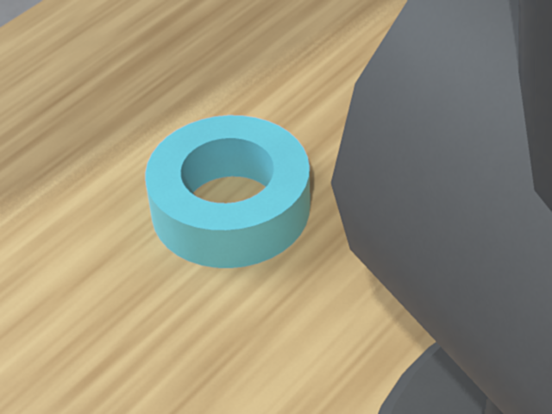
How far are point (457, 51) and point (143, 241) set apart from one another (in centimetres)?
21.2

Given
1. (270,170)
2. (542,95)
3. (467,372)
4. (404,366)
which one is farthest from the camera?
(270,170)

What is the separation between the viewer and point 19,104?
0.438 metres

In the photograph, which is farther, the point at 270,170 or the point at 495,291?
the point at 270,170

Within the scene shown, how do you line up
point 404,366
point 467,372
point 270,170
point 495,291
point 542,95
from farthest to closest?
point 270,170, point 404,366, point 467,372, point 495,291, point 542,95

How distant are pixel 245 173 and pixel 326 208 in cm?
3.3

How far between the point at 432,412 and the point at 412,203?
0.108 m

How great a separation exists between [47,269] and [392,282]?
0.605 feet

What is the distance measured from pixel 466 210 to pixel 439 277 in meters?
0.016

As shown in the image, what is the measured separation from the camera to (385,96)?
0.201 meters

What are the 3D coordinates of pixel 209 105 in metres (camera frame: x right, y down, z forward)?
(-0.026, -0.039, 0.434)

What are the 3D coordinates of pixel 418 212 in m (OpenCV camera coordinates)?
(0.026, 0.001, 0.200)

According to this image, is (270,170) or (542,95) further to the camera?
(270,170)

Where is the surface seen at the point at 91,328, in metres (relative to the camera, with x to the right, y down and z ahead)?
(-0.059, 0.039, 0.360)

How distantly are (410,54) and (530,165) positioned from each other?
0.033 m

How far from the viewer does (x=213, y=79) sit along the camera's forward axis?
44.4 cm

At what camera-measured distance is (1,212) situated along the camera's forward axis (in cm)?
39.7

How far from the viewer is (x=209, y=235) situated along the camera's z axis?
364 mm

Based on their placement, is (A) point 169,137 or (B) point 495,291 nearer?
(B) point 495,291

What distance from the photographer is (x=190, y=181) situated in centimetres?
39.5

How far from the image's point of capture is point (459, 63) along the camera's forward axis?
0.191m

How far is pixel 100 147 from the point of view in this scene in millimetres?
419

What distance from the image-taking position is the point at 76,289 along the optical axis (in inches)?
14.62
